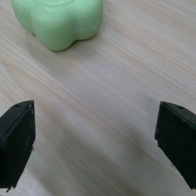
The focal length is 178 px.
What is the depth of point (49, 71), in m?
0.14
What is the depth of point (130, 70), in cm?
13.6
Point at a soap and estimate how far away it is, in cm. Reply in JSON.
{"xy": [58, 20], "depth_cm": 11.2}
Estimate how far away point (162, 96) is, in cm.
13.0
